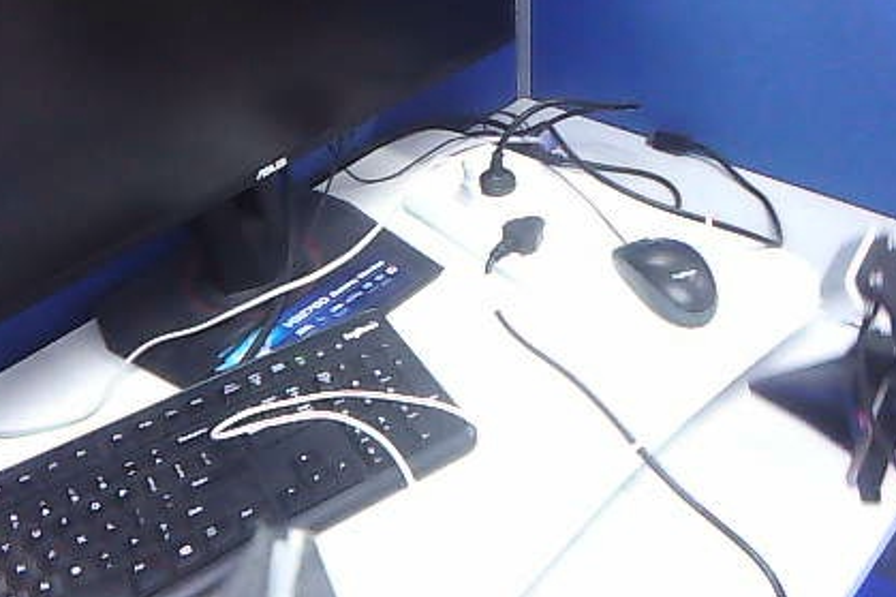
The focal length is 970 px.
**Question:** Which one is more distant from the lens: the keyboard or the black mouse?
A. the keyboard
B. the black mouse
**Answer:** B

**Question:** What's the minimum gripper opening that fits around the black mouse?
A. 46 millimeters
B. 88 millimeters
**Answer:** B

